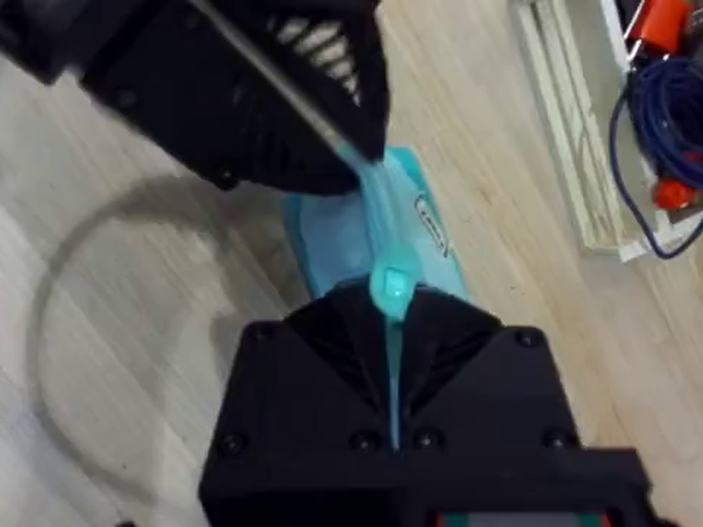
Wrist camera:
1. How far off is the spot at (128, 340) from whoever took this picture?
30.5 centimetres
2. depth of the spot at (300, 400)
12.2 centimetres
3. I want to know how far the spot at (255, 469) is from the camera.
10.5 centimetres
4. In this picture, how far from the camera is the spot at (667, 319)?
38.9 centimetres
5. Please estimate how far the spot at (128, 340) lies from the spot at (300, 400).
21.5 centimetres
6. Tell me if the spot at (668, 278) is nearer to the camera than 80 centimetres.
yes
